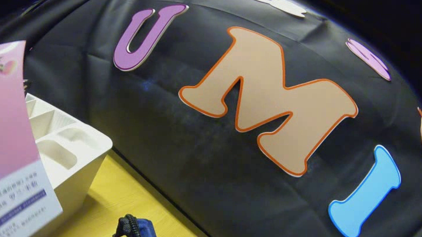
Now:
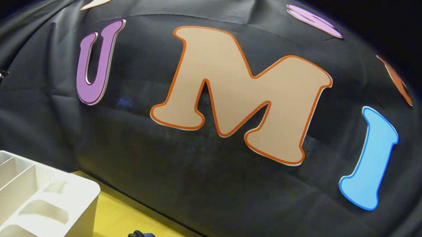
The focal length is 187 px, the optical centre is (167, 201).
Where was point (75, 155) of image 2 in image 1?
[90, 112]
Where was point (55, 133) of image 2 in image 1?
[78, 89]
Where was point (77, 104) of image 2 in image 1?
[109, 67]
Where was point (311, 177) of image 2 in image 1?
[306, 192]
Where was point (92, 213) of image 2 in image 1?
[96, 166]
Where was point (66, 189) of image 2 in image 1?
[79, 138]
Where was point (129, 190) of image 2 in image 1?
[132, 159]
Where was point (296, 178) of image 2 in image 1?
[292, 188]
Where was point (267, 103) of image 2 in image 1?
[289, 113]
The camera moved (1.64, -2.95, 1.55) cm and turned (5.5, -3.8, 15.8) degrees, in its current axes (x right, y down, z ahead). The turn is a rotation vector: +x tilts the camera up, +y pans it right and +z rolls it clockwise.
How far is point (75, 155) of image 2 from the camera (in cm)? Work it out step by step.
Same point in image 1: (90, 112)
Lens distortion: too large to triangulate
Depth by eye ≈ 61.3 cm
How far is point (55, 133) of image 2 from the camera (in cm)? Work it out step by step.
Same point in image 1: (78, 89)
Lens distortion: too large to triangulate
Depth by eye ≈ 58.4 cm
